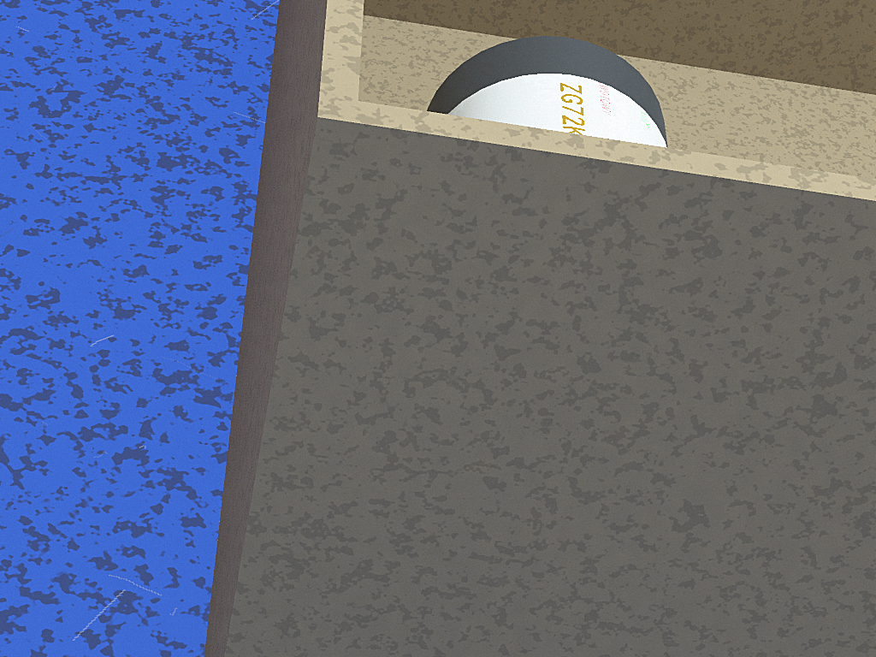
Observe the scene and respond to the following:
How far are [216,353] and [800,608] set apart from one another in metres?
0.204

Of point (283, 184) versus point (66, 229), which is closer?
point (283, 184)

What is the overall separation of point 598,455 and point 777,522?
0.084ft

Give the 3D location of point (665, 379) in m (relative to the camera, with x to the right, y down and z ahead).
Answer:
(0.027, 0.006, 0.257)

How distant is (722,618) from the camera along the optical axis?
0.283m

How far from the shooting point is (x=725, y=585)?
0.279 m

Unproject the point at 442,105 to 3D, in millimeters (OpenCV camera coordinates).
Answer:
(1, -48, 473)

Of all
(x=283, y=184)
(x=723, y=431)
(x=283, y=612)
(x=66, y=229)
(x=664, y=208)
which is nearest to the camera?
(x=664, y=208)

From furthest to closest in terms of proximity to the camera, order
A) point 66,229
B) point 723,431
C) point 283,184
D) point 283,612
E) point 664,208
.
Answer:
point 66,229 > point 283,184 > point 283,612 > point 723,431 > point 664,208

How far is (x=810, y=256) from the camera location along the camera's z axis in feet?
0.804

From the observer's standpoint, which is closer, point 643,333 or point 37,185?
point 643,333

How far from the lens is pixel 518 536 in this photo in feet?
0.898

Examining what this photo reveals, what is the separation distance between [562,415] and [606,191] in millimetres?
33

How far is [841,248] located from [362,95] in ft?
1.004

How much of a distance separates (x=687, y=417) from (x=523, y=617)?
40 millimetres

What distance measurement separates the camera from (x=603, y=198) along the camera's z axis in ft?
0.788

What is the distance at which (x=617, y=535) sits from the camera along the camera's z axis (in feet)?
0.898

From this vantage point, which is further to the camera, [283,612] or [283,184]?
[283,184]

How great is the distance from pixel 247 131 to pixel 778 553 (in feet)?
0.903

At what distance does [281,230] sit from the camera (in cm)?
30.1

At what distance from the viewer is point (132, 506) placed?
42.2 centimetres

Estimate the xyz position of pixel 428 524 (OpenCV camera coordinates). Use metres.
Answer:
(-0.001, 0.025, 0.273)

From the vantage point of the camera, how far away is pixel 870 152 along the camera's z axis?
0.561 meters
